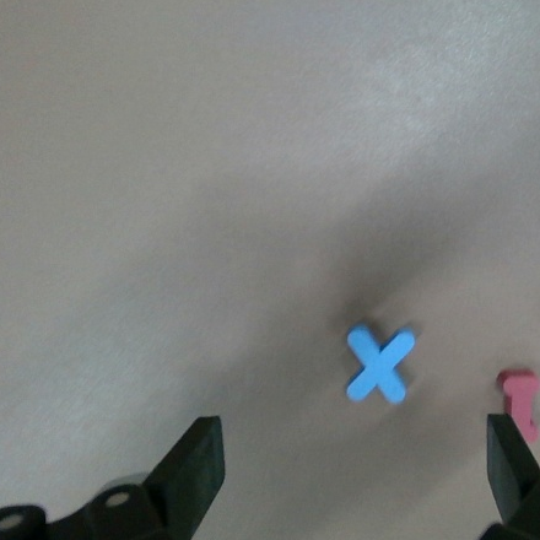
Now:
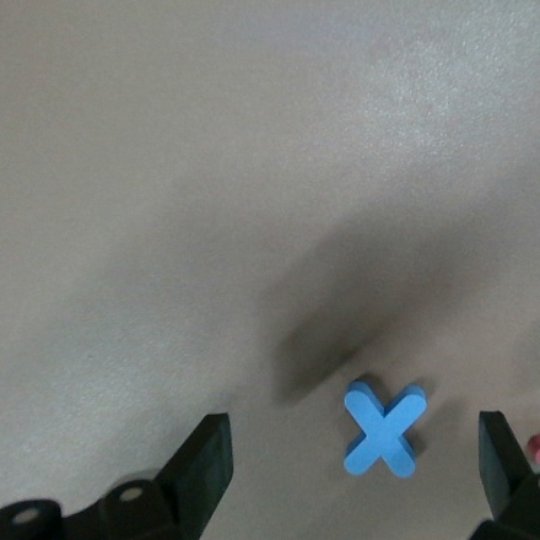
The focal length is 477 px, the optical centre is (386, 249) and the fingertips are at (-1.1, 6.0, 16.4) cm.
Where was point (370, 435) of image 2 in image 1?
[368, 367]
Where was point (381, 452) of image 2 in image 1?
[377, 381]
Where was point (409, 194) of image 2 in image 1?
[401, 170]
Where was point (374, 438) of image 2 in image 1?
[372, 370]
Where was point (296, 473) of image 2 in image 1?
[306, 401]
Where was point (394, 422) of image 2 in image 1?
[388, 357]
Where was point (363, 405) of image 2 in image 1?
[363, 343]
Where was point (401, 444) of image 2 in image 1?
[394, 375]
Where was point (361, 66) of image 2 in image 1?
[363, 65]
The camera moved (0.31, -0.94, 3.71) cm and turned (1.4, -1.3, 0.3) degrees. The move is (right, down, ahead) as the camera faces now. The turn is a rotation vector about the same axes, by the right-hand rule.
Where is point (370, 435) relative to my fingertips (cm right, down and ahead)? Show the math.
Match in image 1: (368, 367)
Lens distortion: small
With the camera's turn undone = (368, 367) rotated by (-1.4, 1.3, -0.3) degrees = (379, 379)
Disparity in y = 379 − 435 = -56 px
Pixels from centre = 379 − 249 = 130 px
Depth = (focal length × move down − pixels from centre × move ahead) ÷ disparity = (477 × (-0.94) − 130 × 3.71) ÷ (-56) = (-448.38 − 482.3) ÷ (-56) = -930.68 ÷ (-56) = 16.6 cm
Right of the camera = (x − centre x) × depth ÷ focal length = (370 − 386) × 16.6 ÷ 477 = -0.6 cm
Down from the camera = (y − centre y) × depth ÷ focal length = (435 − 249) × 16.6 ÷ 477 = 6.5 cm
From the fingertips = (right, down, depth) − fingertips = (-0.6, 6.5, 16.6) − (-1.1, 6.0, 16.4) = (0.5, 0.5, 0.2) cm
Between the fingers? yes
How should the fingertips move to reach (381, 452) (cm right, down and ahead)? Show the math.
Match in image 1: (377, 381)
Lens distortion: small
With the camera's turn undone = (377, 381) rotated by (-1.4, 1.3, -0.3) degrees = (389, 394)
Disparity in y = 394 − 452 = -58 px
Pixels from centre = 394 − 249 = 145 px
Depth = (focal length × move down − pixels from centre × move ahead) ÷ disparity = (477 × (-0.94) − 145 × 3.71) ÷ (-58) = (-448.38 − 537.95) ÷ (-58) = -986.33 ÷ (-58) = 17.0 cm
Right of the camera = (x − centre x) × depth ÷ focal length = (381 − 386) × 17.0 ÷ 477 = -0.2 cm
Down from the camera = (y − centre y) × depth ÷ focal length = (452 − 249) × 17.0 ÷ 477 = 7.2 cm
From the fingertips = (right, down, depth) − fingertips = (-0.2, 7.2, 17.0) − (-1.1, 6.0, 16.4) = (0.9, 1.2, 0.6) cm
Between the fingers? maybe
